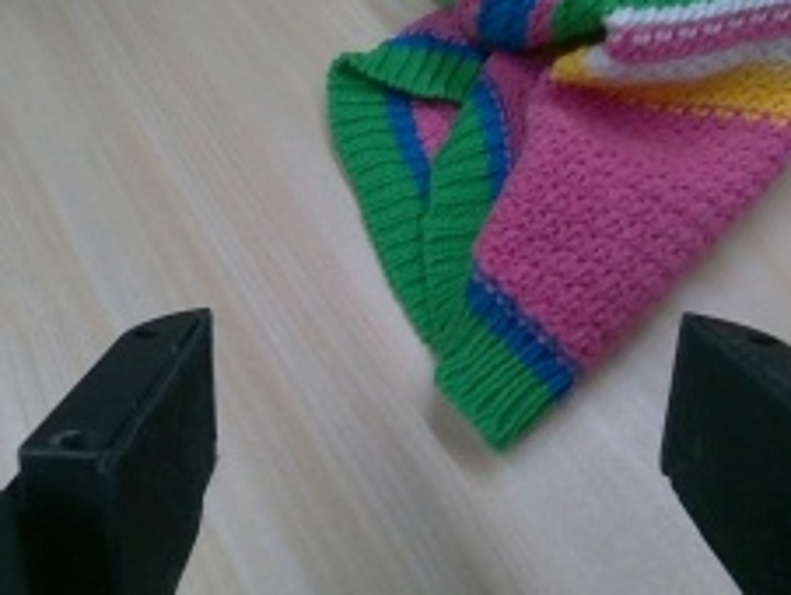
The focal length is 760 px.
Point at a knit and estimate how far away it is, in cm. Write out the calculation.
Position in the image: (572, 124)
Edges: (344, 166), (785, 166)
Size in the image = 785 − 344 = 441 px
Physical size ≈ 10.9 cm
Distance = focal length × physical size ÷ size in the image = 760 × 10.9 ÷ 441 = 18.8 cm
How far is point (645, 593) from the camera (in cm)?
15.0
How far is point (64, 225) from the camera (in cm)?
20.9
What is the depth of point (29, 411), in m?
0.183
